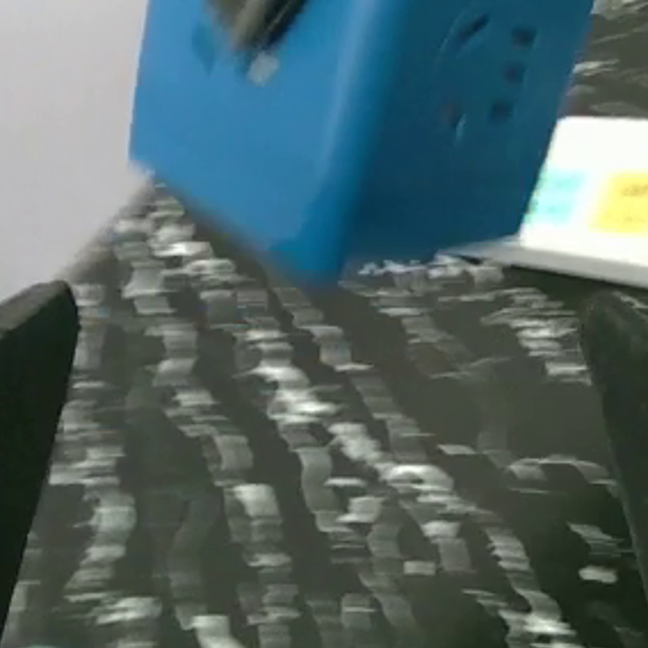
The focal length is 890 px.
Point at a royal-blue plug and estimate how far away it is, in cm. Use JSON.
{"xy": [386, 138], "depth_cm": 13.4}
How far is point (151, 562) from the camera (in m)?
0.532
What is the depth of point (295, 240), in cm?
13.9
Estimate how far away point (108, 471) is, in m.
0.601
